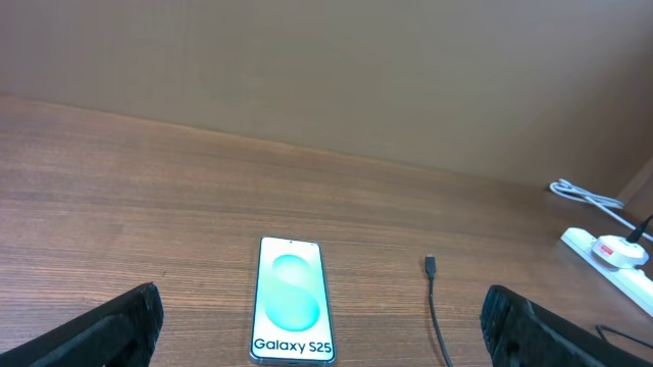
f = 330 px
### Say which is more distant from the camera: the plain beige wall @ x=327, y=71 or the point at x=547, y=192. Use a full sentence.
Out of the plain beige wall @ x=327, y=71 and the point at x=547, y=192, the one further from the camera is the point at x=547, y=192.

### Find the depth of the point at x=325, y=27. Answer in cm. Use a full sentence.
From the viewpoint of this photo, the point at x=325, y=27 is 53.5 centimetres away.

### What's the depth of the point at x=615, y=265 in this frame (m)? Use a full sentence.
The estimated depth of the point at x=615, y=265 from the camera is 0.505 metres.

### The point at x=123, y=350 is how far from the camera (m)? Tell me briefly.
The depth of the point at x=123, y=350 is 0.079 metres.

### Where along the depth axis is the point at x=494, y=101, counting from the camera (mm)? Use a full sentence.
Looking through the camera, the point at x=494, y=101 is about 667 millimetres away.

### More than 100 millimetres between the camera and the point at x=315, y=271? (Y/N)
Y

